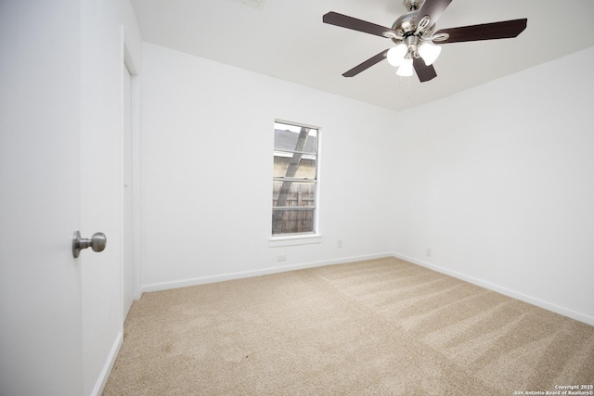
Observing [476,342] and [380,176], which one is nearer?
[476,342]

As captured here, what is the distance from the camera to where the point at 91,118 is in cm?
115

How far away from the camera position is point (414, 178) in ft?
12.8

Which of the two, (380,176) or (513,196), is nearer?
(513,196)

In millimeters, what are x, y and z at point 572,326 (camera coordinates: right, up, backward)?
(2549, -1195, -2129)

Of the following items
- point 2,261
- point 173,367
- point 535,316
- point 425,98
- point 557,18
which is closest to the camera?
point 2,261

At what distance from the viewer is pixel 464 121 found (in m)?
3.20

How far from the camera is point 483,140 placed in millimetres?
3010

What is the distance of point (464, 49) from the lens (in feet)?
7.48

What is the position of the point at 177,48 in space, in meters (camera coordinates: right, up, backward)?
(-1.28, 1.61, -2.47)

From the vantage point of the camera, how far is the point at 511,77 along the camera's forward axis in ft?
8.95

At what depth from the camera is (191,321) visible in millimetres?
2014

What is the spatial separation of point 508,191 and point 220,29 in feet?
12.0

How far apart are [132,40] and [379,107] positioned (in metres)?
3.47

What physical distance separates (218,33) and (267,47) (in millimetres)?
488

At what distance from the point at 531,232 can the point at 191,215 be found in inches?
152

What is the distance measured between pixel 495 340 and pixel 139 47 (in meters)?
4.12

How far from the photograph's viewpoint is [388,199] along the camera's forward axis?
13.7 ft

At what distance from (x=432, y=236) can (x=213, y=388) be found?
11.4 ft

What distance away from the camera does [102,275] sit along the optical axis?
4.34 ft

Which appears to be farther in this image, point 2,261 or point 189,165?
point 189,165

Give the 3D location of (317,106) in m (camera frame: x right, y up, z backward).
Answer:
(0.31, 1.36, -3.40)

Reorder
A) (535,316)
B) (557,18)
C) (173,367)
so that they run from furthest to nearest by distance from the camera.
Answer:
(535,316)
(557,18)
(173,367)
